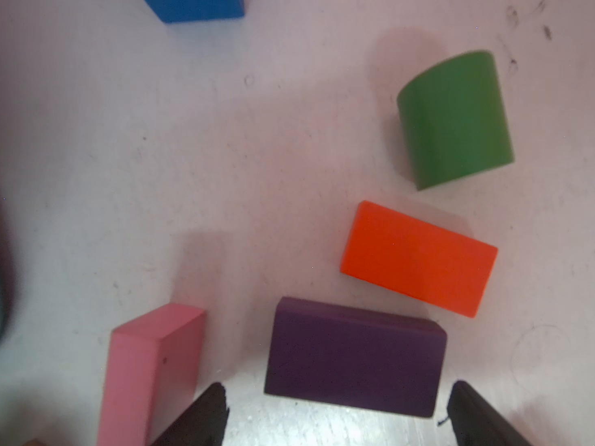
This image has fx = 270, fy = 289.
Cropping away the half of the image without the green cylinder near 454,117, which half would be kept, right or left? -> right
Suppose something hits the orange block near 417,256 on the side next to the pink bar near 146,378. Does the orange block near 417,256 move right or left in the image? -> right
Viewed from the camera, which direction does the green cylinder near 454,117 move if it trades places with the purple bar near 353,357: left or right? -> left
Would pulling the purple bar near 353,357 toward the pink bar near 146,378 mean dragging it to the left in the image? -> yes
